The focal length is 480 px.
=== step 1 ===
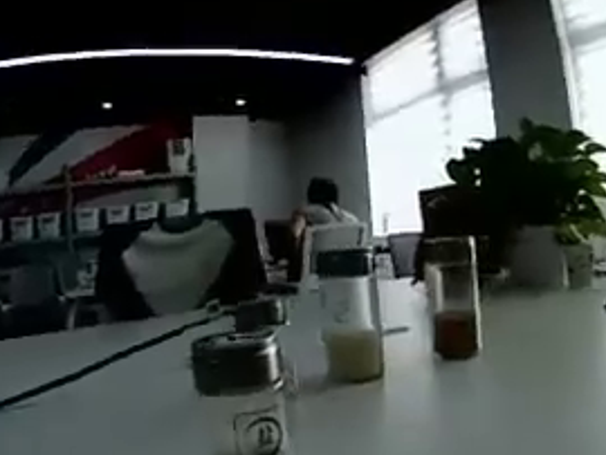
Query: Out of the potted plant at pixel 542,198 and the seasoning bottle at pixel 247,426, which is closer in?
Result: seasoning bottle
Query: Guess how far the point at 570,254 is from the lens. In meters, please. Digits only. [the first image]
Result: 0.84
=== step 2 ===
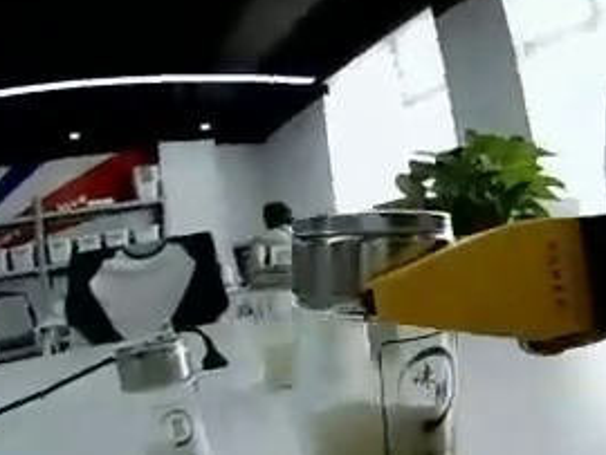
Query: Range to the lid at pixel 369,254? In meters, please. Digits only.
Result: 0.11
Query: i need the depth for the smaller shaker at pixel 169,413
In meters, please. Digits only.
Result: 0.23
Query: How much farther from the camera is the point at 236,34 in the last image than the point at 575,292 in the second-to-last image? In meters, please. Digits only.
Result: 3.03
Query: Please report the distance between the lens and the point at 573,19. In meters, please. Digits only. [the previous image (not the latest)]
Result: 2.33
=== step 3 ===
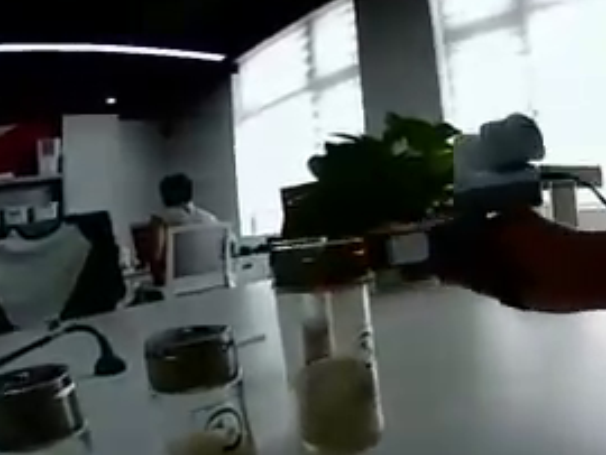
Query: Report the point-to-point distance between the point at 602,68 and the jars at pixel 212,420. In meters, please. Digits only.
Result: 2.49
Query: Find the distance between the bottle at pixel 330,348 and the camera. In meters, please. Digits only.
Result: 0.25
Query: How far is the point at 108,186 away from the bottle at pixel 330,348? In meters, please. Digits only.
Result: 5.14
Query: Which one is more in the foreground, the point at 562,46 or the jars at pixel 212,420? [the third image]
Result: jars at pixel 212,420
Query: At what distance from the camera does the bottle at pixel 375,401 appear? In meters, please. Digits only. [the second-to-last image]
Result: 0.10
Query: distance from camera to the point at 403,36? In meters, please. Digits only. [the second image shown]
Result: 3.55
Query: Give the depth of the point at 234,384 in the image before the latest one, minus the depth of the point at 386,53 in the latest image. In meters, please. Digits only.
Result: -2.47
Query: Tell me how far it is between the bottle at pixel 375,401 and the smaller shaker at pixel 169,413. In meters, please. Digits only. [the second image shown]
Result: 0.17
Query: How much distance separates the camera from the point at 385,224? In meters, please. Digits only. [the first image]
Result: 4.26
